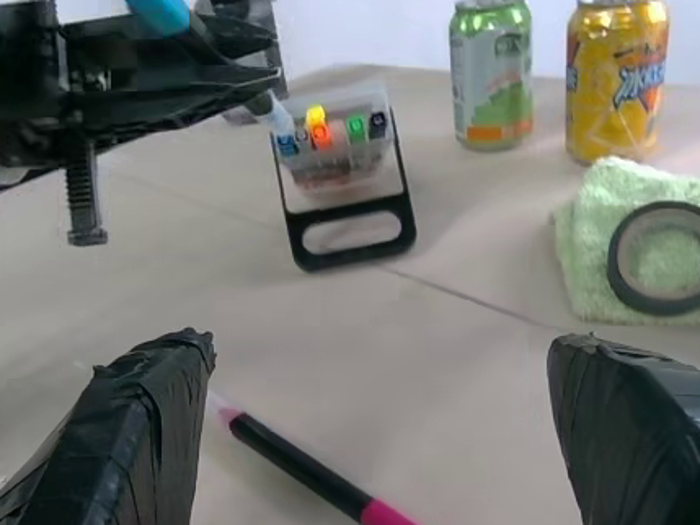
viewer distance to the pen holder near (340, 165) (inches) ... 16
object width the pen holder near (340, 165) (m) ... 0.08
